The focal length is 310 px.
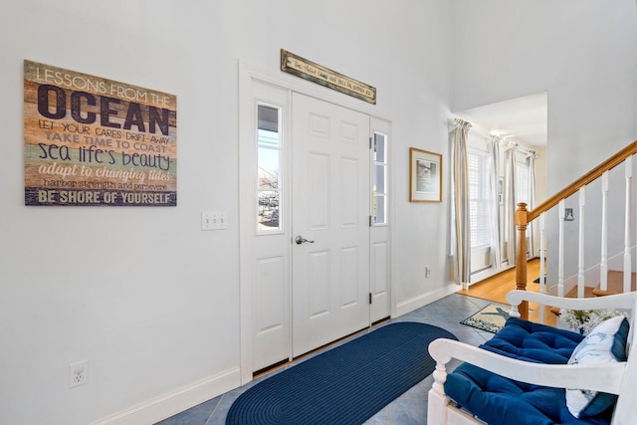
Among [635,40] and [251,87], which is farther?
[635,40]

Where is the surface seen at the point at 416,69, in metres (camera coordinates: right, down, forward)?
(1.14, -1.66, 3.62)

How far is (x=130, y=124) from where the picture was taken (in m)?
1.66

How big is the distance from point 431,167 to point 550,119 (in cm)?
131

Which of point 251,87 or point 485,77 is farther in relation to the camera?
point 485,77

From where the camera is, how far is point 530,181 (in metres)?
6.69

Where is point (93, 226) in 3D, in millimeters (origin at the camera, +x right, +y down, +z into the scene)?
(-1127, 70, 1560)

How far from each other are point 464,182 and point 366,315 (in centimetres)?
238

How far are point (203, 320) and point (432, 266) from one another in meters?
2.92

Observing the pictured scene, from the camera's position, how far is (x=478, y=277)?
4.89m

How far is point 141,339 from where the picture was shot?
1710 millimetres

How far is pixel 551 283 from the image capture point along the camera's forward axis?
11.5 ft

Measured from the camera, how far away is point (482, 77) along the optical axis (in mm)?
3957

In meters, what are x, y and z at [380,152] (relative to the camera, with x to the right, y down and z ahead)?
(0.64, -0.62, 3.22)

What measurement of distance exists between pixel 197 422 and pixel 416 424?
122 cm

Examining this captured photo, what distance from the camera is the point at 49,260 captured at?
145 centimetres

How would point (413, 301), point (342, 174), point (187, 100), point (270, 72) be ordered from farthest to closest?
point (413, 301) > point (342, 174) > point (270, 72) > point (187, 100)

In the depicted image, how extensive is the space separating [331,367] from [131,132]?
79.9 inches

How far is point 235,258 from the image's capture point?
6.81 feet

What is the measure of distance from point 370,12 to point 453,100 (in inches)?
71.4

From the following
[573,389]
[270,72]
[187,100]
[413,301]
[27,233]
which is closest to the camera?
[573,389]

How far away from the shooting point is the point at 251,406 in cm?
187
